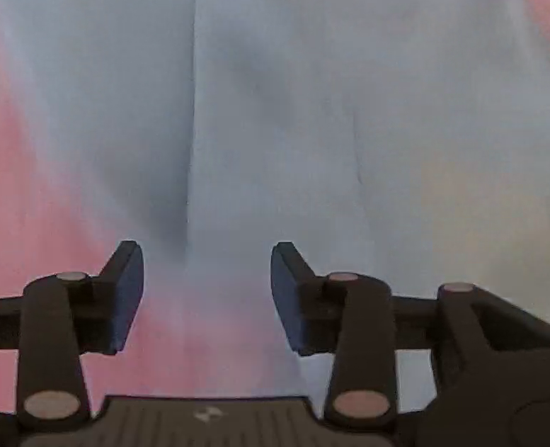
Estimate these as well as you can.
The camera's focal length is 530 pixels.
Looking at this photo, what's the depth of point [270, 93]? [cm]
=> 22.9 centimeters.
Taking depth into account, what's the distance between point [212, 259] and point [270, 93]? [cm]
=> 8.0 centimeters.
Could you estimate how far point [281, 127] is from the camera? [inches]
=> 8.9 inches.
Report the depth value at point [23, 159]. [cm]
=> 18.6 centimeters.
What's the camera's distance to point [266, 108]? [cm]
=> 22.6 centimeters.
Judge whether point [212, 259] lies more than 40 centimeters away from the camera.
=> No.
